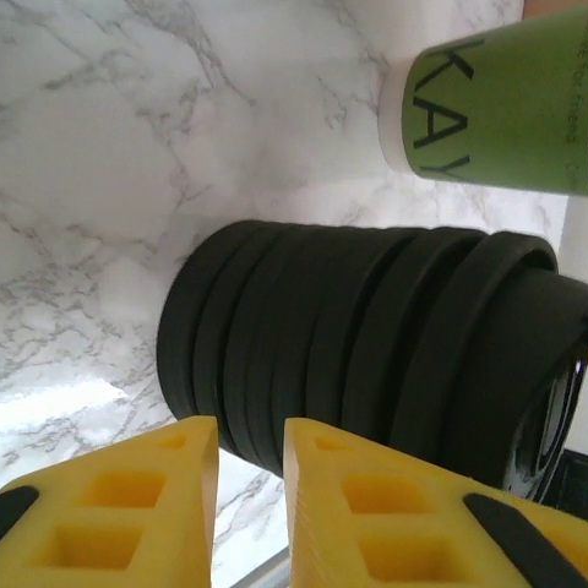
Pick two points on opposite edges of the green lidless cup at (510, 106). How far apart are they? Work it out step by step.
Actual size: about 6.8 cm
Opposite edges: (510, 25), (510, 188)
Size in the image = 188 - 25 = 163 px
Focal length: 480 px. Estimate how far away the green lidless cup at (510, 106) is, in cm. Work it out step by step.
Depth = focal length * actual size / size in the image = 480 * 6.8 / 163 = 20.0 cm
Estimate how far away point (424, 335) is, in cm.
10.6
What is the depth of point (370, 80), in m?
0.232
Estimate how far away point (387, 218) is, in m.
0.268
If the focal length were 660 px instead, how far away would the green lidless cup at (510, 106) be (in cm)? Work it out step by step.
Depth = focal length * actual size / size in the image = 660 * 6.8 / 163 = 27.5 cm
